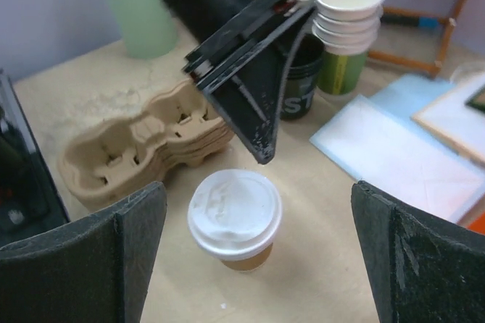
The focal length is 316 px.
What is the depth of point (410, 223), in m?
0.09
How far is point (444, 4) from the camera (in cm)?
55.6
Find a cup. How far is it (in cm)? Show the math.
Location: (235, 210)
Endpoints: (219, 260), (249, 170)
Apparent span = √((249 - 219)² + (260 - 170)²) = 95 px
True span ≈ 8.4 cm
Distance from the camera = focal length × true span / apparent span = 316 × 8.4 / 95 = 27.9 cm
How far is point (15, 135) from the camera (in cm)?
47.2
